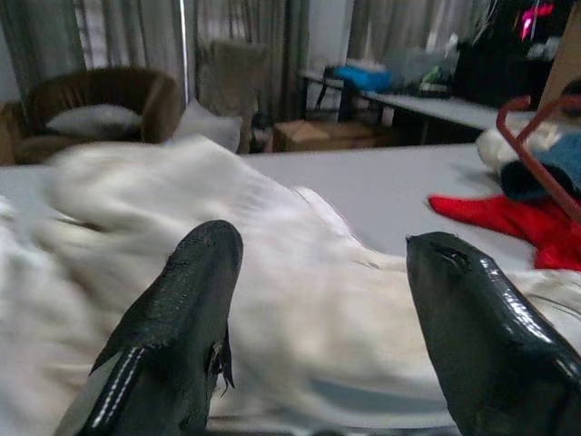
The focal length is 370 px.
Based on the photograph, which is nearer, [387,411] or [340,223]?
[387,411]

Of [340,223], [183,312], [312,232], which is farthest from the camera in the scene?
[340,223]

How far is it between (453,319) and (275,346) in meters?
0.10

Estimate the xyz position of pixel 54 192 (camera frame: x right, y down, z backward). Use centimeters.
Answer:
(-14.3, -1.6, -22.0)

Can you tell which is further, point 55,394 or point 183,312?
point 55,394

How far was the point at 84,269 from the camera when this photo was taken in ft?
0.55

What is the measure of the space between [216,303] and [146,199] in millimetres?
136

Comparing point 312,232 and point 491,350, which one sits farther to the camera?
point 312,232

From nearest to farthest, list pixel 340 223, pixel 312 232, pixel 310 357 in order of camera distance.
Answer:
pixel 310 357, pixel 312 232, pixel 340 223

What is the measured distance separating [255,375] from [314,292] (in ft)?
0.15

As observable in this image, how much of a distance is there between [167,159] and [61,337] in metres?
0.11

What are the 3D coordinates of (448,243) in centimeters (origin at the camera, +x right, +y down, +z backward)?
(3.7, 0.6, -8.7)

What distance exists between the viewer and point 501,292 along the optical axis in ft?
0.22

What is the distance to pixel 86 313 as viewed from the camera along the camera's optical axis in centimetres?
16.8

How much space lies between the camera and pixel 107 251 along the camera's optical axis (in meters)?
0.17

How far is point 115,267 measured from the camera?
0.17 m

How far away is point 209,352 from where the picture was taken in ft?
0.24

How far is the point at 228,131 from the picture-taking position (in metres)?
1.25

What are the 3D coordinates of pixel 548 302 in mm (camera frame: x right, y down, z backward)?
(168, 54, -240)

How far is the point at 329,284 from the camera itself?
0.18m

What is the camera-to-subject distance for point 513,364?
0.198 feet

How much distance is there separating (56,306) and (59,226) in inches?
1.78

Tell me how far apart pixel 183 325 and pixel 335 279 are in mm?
133
